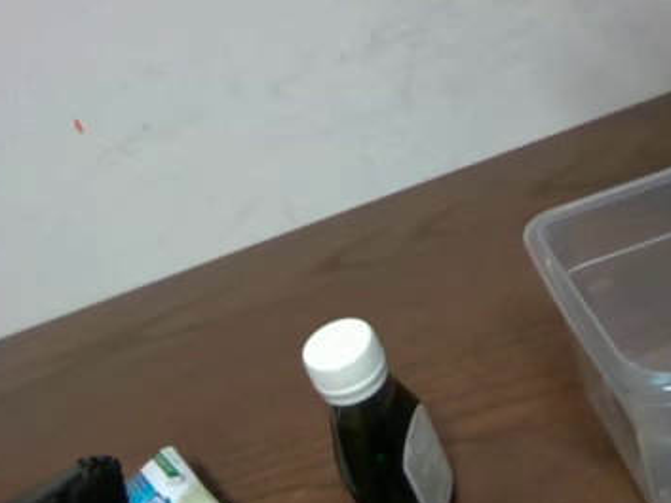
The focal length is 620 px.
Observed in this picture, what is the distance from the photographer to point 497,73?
0.569 meters

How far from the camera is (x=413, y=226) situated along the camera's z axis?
0.549 meters

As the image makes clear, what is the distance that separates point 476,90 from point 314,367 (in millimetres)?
417

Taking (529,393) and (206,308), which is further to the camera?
(206,308)

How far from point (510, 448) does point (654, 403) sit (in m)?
0.127

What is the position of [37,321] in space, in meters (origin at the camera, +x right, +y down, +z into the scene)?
(-0.304, 0.073, 0.669)

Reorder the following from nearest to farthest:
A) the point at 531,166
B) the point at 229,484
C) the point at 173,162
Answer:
the point at 229,484, the point at 531,166, the point at 173,162

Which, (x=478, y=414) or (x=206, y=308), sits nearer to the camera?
(x=478, y=414)

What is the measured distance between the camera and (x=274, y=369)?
444mm

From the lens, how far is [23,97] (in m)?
0.571

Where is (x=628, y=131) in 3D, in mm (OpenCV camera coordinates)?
(274, -112, 551)

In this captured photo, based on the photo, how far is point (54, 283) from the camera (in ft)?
2.135

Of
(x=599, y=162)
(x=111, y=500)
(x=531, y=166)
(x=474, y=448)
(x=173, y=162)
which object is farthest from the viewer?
(x=173, y=162)

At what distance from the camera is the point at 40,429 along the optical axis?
0.494 metres

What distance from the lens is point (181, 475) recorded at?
1.103 ft

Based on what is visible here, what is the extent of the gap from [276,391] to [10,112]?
0.361 m

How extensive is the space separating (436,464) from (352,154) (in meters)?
0.378

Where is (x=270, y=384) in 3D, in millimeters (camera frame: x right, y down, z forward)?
(-43, 92, 431)

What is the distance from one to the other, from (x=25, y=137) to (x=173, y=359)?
0.252 m

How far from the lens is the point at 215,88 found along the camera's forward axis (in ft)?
1.871

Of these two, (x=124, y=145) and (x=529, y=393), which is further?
(x=124, y=145)

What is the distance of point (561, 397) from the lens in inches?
12.60

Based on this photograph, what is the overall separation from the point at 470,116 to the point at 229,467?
1.269 ft
